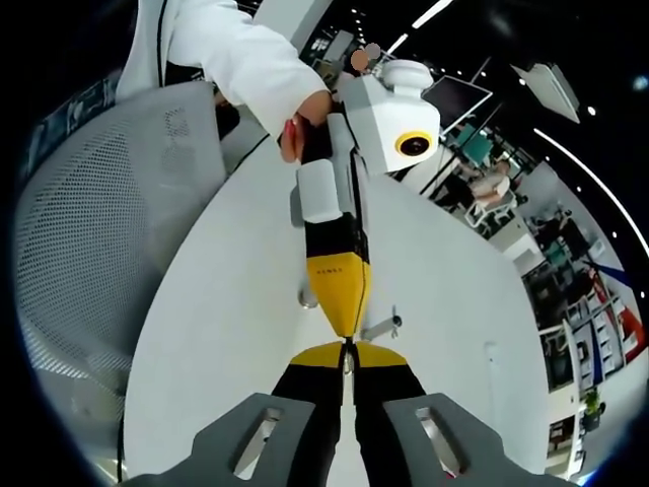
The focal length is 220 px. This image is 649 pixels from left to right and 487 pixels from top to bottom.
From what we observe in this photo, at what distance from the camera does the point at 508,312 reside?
1.608 feet

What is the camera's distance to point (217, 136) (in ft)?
0.833

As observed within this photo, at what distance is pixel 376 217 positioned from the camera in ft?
1.371

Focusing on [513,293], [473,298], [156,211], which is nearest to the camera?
[156,211]

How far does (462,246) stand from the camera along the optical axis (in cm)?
55.3

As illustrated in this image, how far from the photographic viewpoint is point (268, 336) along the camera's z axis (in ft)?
0.663

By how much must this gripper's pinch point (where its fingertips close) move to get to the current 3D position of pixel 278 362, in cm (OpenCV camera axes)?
(-6.2, 5.3, 6.5)

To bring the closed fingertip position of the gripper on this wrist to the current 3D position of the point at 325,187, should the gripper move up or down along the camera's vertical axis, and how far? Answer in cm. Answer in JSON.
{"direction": "up", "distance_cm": 9.1}

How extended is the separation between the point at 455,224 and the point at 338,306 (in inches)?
25.56

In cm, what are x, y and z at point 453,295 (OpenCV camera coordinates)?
(24.0, 9.7, 39.1)

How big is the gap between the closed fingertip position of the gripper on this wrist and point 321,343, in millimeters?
109

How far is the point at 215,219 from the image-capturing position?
0.251 metres

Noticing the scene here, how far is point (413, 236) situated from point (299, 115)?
1.207 feet

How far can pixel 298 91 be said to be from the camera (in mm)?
129

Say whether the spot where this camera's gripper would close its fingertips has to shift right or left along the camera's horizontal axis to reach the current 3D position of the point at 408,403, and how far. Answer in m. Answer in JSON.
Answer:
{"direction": "right", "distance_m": 0.019}

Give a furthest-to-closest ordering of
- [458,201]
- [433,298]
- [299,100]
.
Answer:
[458,201] → [433,298] → [299,100]

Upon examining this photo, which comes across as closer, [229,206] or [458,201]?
[229,206]

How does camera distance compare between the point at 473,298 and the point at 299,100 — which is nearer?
the point at 299,100

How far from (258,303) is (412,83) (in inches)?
9.55

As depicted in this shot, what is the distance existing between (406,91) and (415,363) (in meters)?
0.309

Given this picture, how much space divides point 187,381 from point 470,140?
2010 mm

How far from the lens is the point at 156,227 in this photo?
0.199 metres

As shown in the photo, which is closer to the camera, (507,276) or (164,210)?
(164,210)

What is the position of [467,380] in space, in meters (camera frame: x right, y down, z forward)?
(0.231, 0.233, 0.276)

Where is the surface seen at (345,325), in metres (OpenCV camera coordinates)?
(0.004, 0.039, 0.105)

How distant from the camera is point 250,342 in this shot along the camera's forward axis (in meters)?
0.190

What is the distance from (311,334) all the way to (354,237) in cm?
15.9
